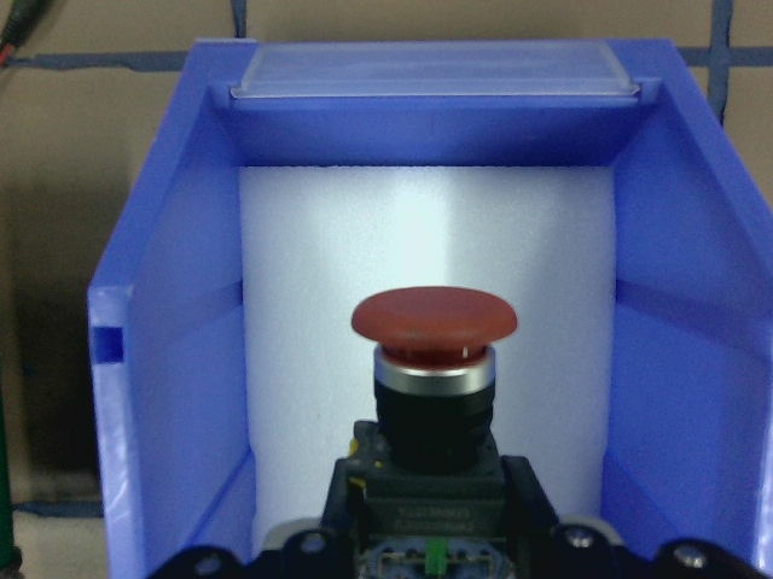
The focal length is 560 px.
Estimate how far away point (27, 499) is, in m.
0.31
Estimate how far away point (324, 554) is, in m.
0.11
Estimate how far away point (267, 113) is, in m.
0.22
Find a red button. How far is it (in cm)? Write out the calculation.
Pixel: (441, 326)
Edges: (353, 326), (516, 326)
Span in the image = 516 - 353 = 163 px
True span ≈ 4.0 cm
Distance from the camera = focal length * true span / span in the image = 560 * 4.0 / 163 = 13.7 cm
